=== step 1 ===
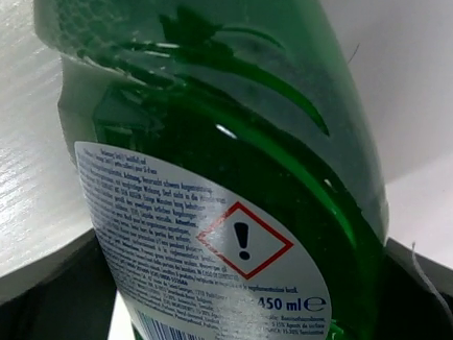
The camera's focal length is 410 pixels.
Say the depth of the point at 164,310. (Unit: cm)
11.2
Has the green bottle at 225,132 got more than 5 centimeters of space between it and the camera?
yes
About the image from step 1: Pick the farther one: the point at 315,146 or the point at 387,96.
point at 387,96
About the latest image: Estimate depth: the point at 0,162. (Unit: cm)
13.5
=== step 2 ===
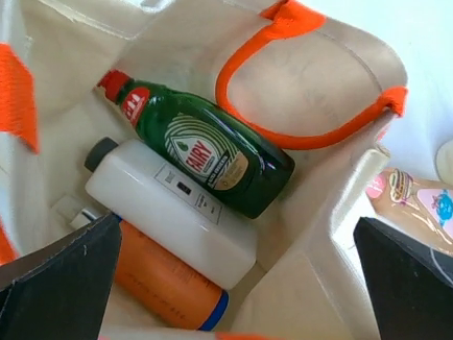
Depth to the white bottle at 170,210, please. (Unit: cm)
36.5
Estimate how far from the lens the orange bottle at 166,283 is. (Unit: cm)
36.5
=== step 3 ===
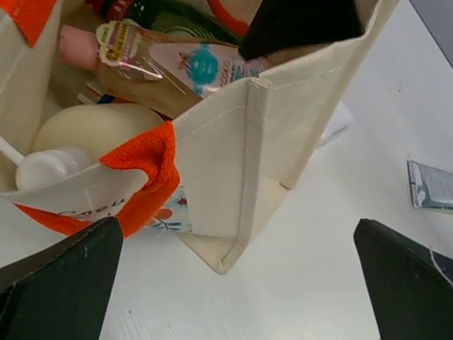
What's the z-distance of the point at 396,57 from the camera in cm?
68.1
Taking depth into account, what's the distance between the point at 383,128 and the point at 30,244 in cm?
48.4
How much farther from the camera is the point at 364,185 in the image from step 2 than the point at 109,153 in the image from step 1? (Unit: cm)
14.4
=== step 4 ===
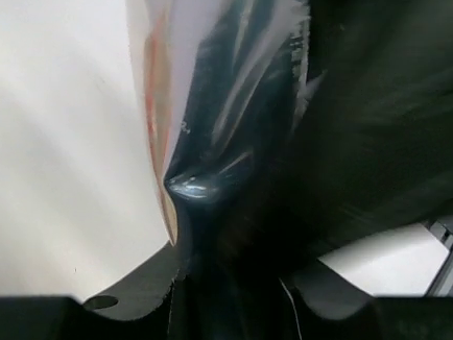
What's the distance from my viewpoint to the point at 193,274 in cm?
9.3
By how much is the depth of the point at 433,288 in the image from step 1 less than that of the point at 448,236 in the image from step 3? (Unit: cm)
47.0
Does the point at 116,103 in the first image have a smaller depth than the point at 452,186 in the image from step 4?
no
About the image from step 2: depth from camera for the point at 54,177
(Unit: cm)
39.4
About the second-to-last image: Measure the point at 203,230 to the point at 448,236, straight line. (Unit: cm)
38.5
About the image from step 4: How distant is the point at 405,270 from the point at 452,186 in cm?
48.8
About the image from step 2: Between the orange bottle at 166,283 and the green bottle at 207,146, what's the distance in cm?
13.1
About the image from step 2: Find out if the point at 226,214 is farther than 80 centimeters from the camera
no
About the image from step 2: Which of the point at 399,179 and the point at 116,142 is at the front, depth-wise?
point at 116,142
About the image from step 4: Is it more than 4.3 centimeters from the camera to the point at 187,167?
yes
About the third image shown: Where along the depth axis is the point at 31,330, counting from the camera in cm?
8.7
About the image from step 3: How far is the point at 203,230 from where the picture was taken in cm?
36.0
